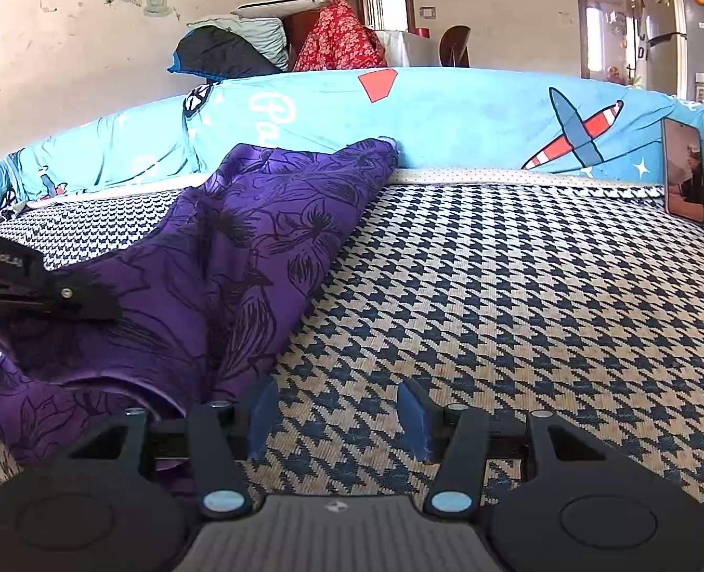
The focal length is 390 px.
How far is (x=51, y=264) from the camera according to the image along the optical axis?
0.45 m

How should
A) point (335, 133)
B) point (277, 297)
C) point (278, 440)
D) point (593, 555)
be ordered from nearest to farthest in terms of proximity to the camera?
point (593, 555) < point (278, 440) < point (277, 297) < point (335, 133)

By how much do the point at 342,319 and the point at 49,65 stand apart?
1730 millimetres

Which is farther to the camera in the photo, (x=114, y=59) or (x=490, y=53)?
(x=490, y=53)

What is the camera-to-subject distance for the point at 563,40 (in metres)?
2.79

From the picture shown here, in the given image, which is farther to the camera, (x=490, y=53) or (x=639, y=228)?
(x=490, y=53)

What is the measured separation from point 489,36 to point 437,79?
11.828ft

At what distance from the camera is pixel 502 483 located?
153 millimetres

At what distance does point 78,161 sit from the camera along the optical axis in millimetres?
714

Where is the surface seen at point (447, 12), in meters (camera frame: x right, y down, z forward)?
(1.014, -2.814, 3.180)

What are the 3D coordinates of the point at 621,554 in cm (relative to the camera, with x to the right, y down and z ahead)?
(4.0, 3.9, 3.6)

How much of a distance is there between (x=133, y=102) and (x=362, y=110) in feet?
4.96

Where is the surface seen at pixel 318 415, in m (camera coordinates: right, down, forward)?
(-0.018, 0.071, 0.205)

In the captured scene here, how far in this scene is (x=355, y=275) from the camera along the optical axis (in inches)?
13.20

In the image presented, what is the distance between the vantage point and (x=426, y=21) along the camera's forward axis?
131.76 inches

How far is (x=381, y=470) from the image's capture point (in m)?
0.17

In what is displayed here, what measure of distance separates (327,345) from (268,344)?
41 millimetres

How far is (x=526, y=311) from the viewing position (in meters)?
0.26

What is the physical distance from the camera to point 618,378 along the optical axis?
193 millimetres

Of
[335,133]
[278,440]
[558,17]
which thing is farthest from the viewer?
[558,17]

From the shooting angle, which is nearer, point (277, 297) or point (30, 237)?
point (277, 297)

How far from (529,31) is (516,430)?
13.603ft

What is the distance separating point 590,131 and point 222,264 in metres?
0.54
